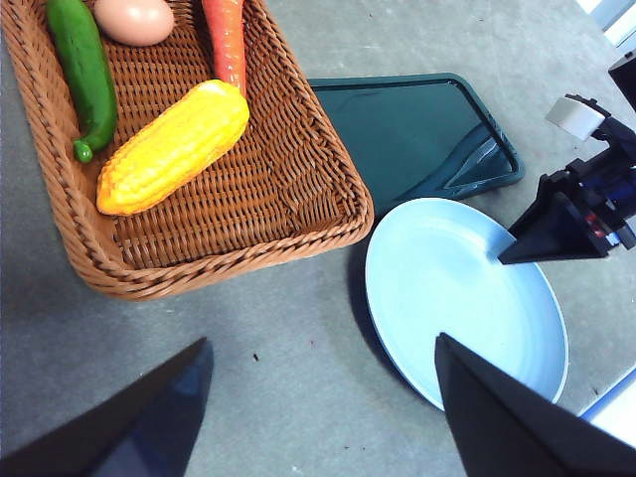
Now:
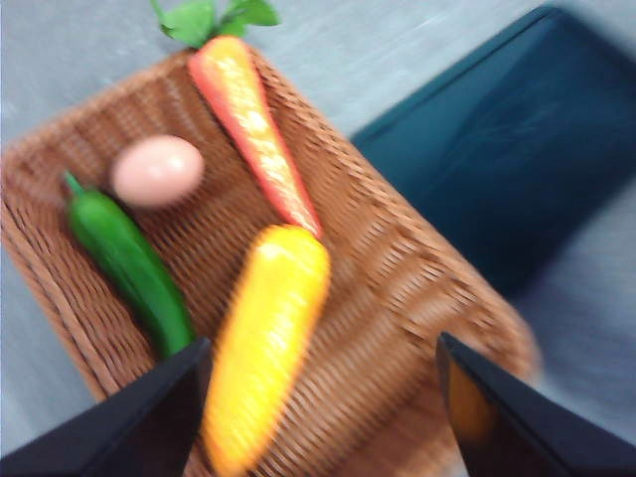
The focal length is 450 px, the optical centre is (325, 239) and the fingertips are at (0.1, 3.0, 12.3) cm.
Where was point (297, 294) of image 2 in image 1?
[221, 112]
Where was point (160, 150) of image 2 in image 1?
out of view
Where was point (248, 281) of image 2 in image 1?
[183, 97]
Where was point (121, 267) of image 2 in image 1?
[77, 50]
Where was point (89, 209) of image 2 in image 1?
[68, 1]
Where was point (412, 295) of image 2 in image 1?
[299, 175]
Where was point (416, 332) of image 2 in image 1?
[291, 206]
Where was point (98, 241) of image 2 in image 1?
[65, 24]
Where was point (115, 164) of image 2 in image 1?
out of view
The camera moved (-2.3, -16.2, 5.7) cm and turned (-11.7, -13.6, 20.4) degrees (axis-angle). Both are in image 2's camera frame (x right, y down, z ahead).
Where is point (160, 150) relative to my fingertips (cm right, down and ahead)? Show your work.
Same point in image 1: out of view, so can't triangulate
Depth ≈ 29.6 cm
Right of the camera = (x - centre x) · depth / focal length = (160 - 325) · 29.6 / 450 = -10.9 cm
Down from the camera = (y - centre y) · depth / focal length = (150 - 239) · 29.6 / 450 = -5.9 cm
Offset = (right, down, depth) - fingertips = (-10.9, -5.9, 29.6) - (0.1, 3.0, 12.3) = (-11.0, -8.9, 17.3) cm
Between the fingers? no
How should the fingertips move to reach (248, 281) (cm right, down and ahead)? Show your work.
Same point in image 1: (183, 97)
Lens distortion: small
With the camera's turn undone = (183, 97) rotated by (11.7, 13.6, -20.4) degrees = (229, 44)
Disparity in y = 44 - 281 = -237 px
Pixels from centre = 44 - 239 = -195 px
Depth = (focal length · move down - pixels from centre · move ahead) / disparity = (450 · (-16.2) - (-195) · 5.7) / (-237) = (-7290 - (-1111.5)) / (-237) = -6178.5 / (-237) = 26.1 cm
Right of the camera = (x - centre x) · depth / focal length = (248 - 325) · 26.1 / 450 = -4.5 cm
Down from the camera = (y - centre y) · depth / focal length = (281 - 239) · 26.1 / 450 = 2.4 cm
Offset = (right, down, depth) - fingertips = (-4.5, 2.4, 26.1) - (0.1, 3.0, 12.3) = (-4.6, -0.6, 13.8) cm
Between the fingers? no
